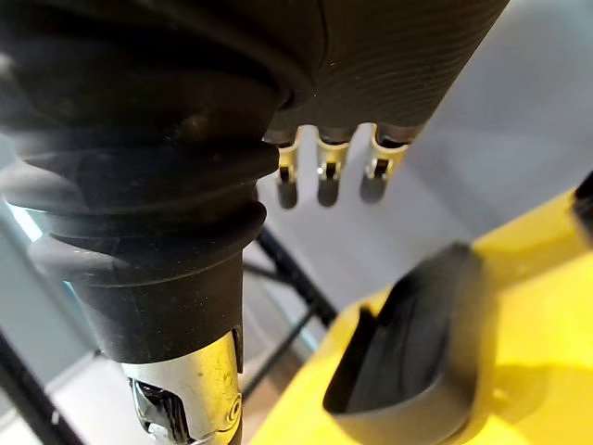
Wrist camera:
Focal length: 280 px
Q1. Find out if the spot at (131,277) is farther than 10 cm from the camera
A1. No.

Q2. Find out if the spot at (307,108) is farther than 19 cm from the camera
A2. No.

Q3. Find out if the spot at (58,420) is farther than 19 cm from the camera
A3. Yes.

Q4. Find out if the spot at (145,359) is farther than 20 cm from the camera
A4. No.

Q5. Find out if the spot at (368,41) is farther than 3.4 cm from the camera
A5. Yes.

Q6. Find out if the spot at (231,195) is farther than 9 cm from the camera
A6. No.

